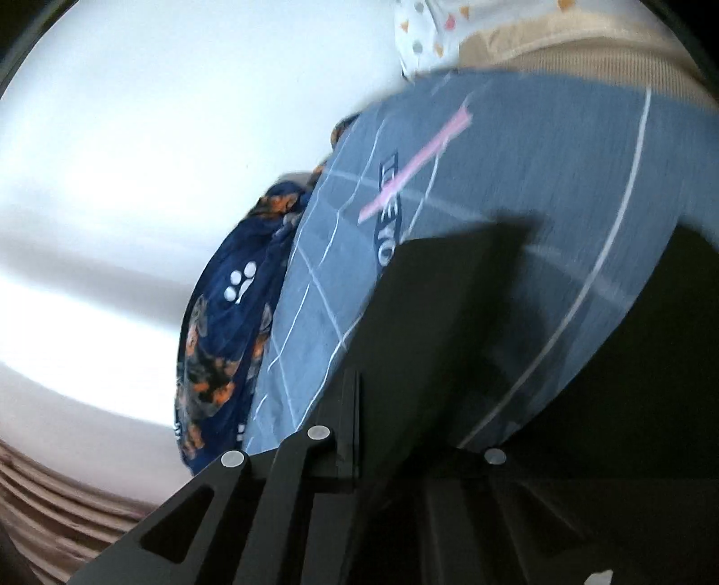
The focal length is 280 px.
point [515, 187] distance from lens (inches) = 5
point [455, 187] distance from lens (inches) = 6
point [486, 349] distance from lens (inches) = 5
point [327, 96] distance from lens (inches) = 17
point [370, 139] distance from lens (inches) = 11
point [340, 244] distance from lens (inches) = 11
